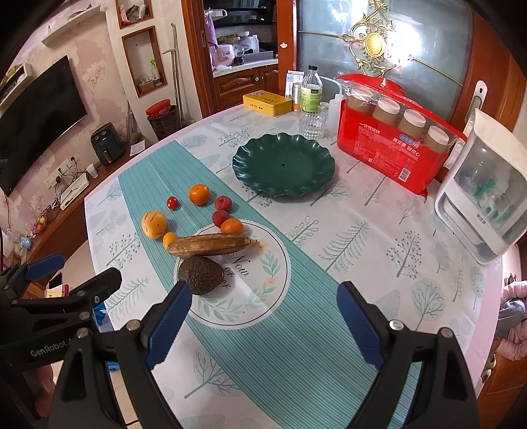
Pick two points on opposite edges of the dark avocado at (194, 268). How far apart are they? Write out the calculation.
Physical size ≈ 6.5 cm
Edge pixels: (183, 259), (216, 287)
Size in the image = √((216 - 183)² + (287 - 259)²) = 43 px
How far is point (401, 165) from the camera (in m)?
0.395
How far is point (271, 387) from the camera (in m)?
0.223
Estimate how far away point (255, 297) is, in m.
0.304
